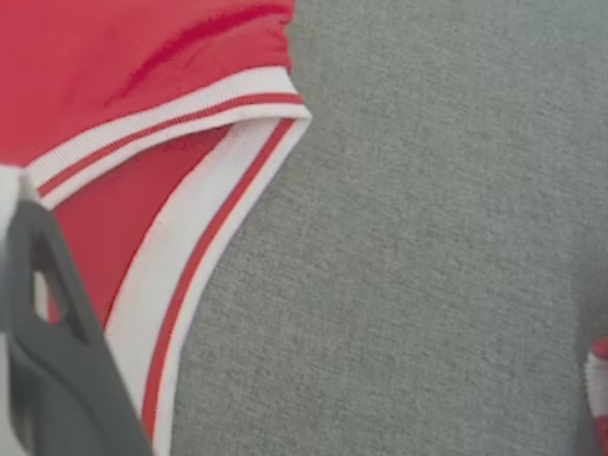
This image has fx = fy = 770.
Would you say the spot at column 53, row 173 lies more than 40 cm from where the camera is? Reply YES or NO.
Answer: NO
